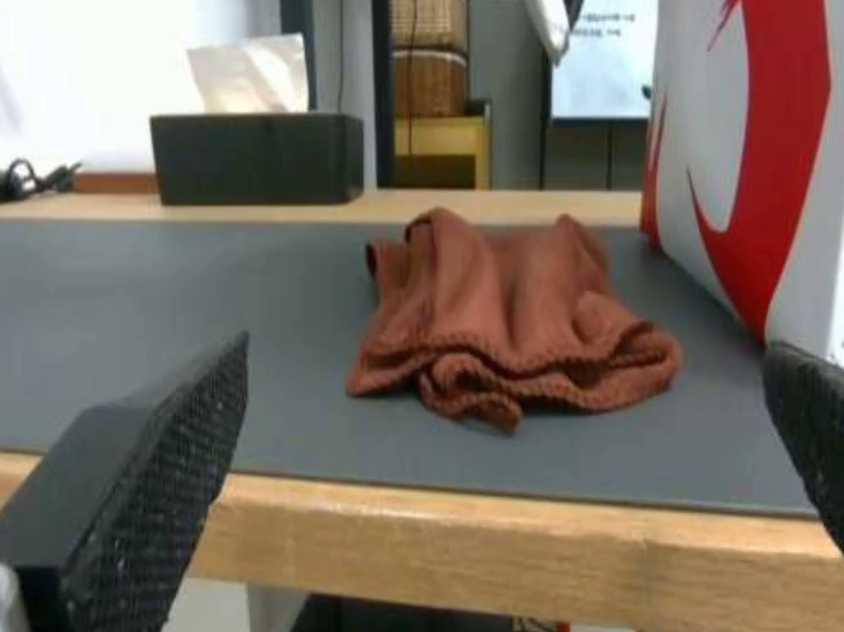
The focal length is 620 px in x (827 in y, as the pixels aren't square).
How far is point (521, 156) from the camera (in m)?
2.67
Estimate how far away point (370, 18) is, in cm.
140.9
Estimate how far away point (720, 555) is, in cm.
16.2
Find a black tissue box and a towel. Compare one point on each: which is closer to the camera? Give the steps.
Black tissue box: at (215, 158), depth ≈ 72.8 cm
Towel: at (501, 322), depth ≈ 25.2 cm
Comparison: 25.2 < 72.8
Closer: towel
